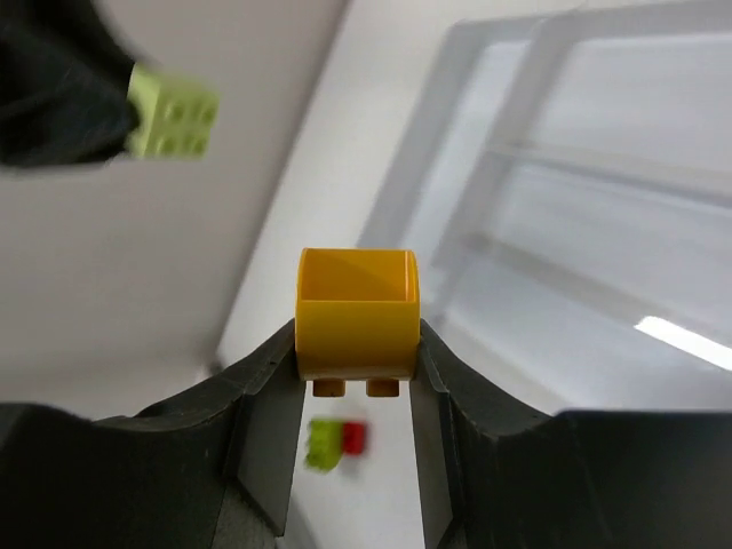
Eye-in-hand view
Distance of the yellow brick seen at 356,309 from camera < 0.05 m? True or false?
False.
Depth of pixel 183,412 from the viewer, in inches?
It's about 2.9 in away.
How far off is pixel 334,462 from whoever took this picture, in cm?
The depth is 41.4 cm.
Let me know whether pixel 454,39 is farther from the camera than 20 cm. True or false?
True.
